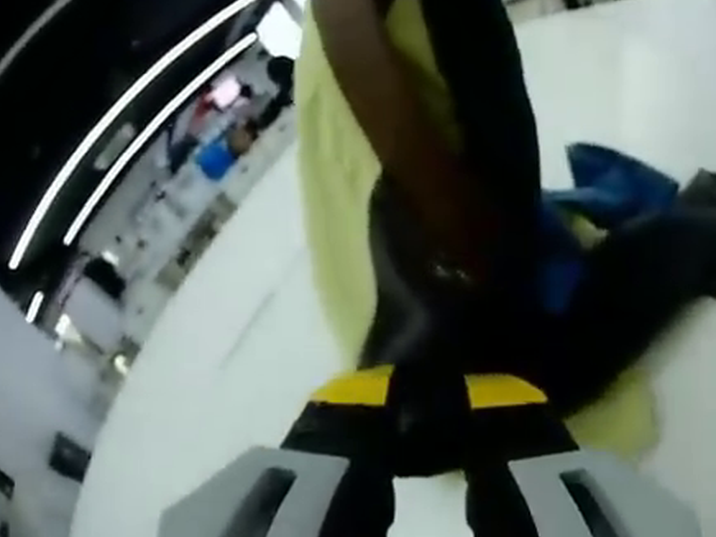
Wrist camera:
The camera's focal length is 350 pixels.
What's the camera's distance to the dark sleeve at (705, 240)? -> Roughly 102 mm from the viewpoint.
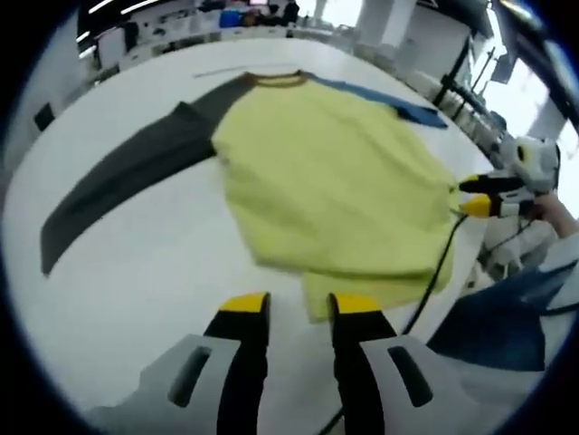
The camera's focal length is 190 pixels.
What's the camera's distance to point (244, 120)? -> Roughly 213 mm from the viewpoint.
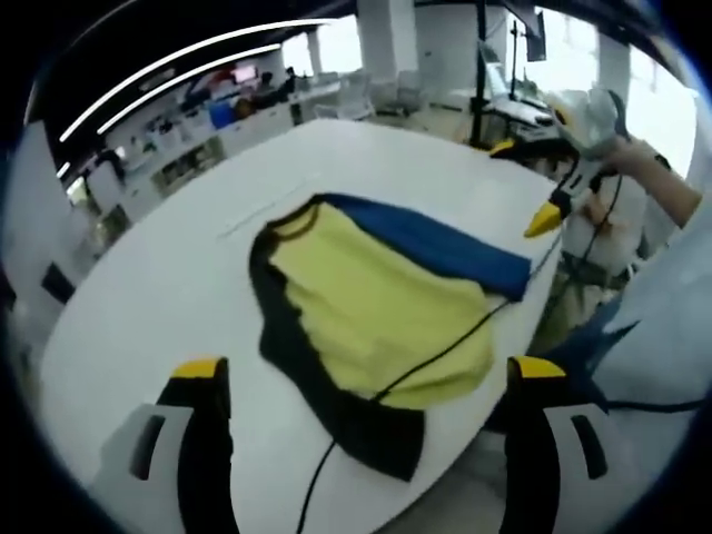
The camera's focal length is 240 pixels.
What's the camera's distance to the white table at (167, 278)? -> Roughly 390 mm from the viewpoint.
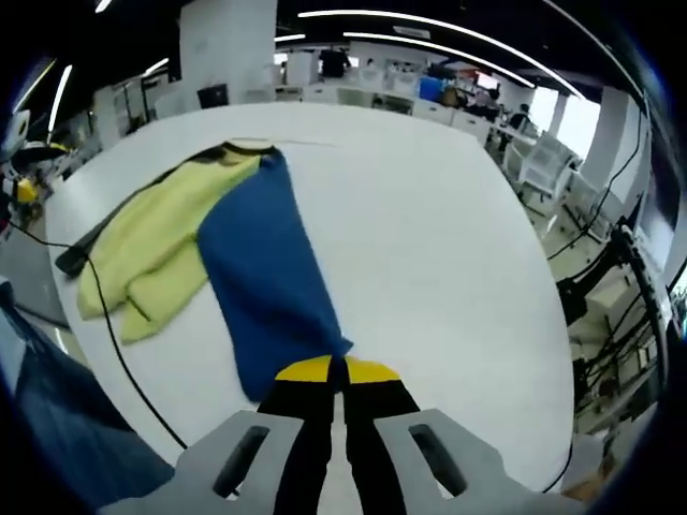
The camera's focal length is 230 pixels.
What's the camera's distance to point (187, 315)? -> Roughly 176 mm from the viewpoint.
